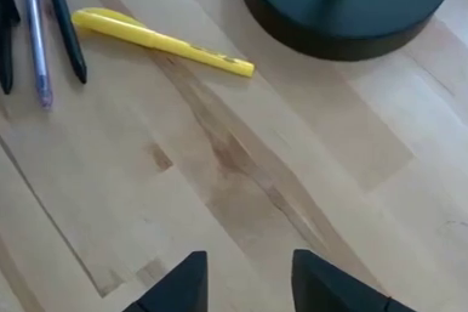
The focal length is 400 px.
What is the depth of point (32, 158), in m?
0.27
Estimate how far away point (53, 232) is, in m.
0.26
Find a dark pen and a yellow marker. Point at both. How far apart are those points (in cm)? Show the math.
Dark pen: pixel (81, 66), depth ≈ 28.0 cm
Yellow marker: pixel (103, 20), depth ≈ 28.4 cm
Difference in the image plane ≈ 3.8 cm
Depth difference = 28.4 − 28.0 = 0.4 cm
Straight-line distance = √(difference in the image plane² + depth difference²) = √(3.8² + 0.4²) = 3.8 cm
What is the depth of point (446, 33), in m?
0.29
